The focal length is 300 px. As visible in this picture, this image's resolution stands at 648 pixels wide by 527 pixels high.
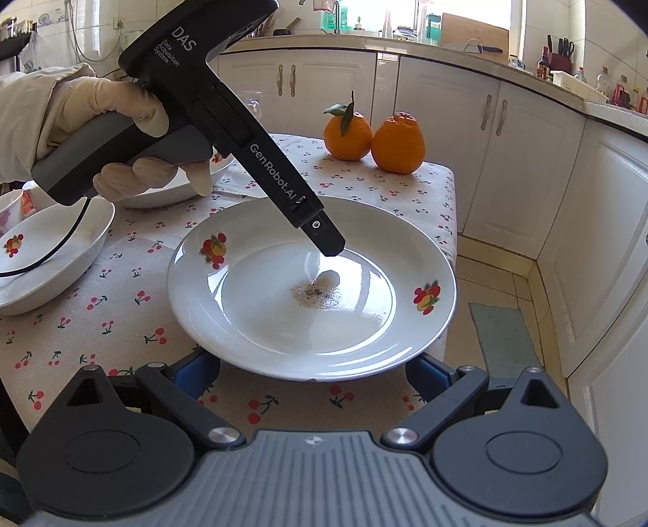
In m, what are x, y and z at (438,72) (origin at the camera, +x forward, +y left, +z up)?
(0.824, -0.440, 0.734)

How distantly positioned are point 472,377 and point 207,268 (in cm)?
14.9

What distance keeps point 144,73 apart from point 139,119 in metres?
0.024

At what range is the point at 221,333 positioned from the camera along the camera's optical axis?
0.138 metres

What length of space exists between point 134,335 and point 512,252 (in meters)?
1.347

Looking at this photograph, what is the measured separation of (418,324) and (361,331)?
3.0 centimetres

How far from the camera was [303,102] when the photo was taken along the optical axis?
1100mm

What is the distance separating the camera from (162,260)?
0.227m

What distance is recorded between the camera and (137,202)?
0.267 meters

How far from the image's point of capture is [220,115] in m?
0.116

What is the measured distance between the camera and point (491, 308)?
96.7 cm

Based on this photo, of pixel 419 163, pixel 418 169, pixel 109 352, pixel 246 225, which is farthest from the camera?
pixel 418 169

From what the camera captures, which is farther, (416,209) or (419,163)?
(419,163)

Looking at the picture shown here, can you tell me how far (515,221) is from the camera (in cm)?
101.8

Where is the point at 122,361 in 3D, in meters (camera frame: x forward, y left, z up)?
(0.150, 0.115, -0.050)

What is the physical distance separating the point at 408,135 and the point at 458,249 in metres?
0.967

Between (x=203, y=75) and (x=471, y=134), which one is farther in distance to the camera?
(x=471, y=134)

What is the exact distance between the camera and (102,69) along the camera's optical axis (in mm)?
1128

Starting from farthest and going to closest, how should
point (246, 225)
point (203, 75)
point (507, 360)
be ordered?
1. point (507, 360)
2. point (246, 225)
3. point (203, 75)

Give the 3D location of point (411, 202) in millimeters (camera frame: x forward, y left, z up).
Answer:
(338, -115, 90)

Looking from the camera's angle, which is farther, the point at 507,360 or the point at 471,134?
the point at 471,134

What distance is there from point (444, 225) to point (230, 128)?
253mm

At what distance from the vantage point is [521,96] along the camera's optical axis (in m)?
0.731
